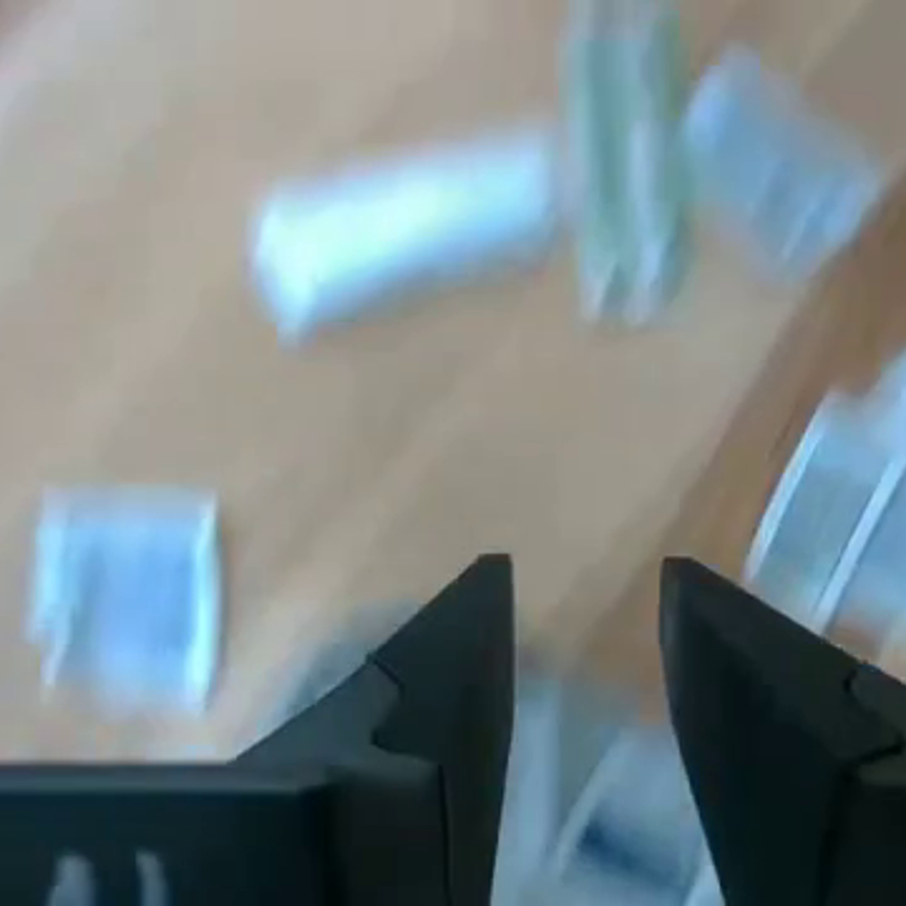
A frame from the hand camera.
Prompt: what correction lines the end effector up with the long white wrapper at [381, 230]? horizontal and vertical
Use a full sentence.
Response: The horizontal and vertical correction to target the long white wrapper at [381, 230] is 5.2 cm left and 3.7 cm up.

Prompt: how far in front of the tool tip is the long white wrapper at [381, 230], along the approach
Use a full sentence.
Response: Moving straight along its axis, the tool tip reaches the level of the long white wrapper at [381, 230] after 14.9 cm.

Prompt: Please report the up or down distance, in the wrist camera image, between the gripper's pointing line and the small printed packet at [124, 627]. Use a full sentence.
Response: In the end effector's frame, the small printed packet at [124, 627]'s up/down displacement from the approach line is 6.6 cm down.

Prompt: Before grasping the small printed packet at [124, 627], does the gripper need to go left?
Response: Yep.

